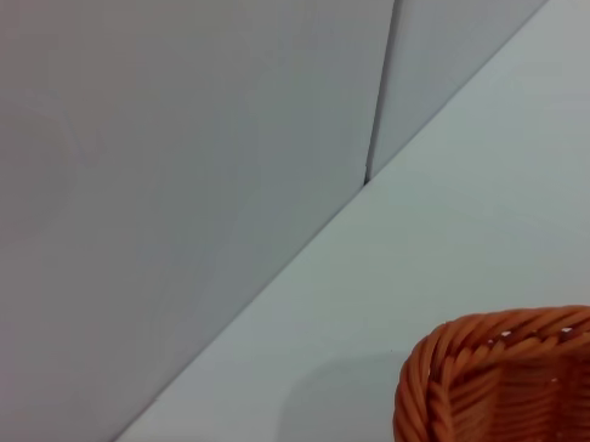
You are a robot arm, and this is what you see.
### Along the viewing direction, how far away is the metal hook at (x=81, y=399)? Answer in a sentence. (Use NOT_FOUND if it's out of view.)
NOT_FOUND

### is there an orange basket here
Yes.

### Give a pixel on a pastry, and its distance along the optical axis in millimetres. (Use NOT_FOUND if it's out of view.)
NOT_FOUND

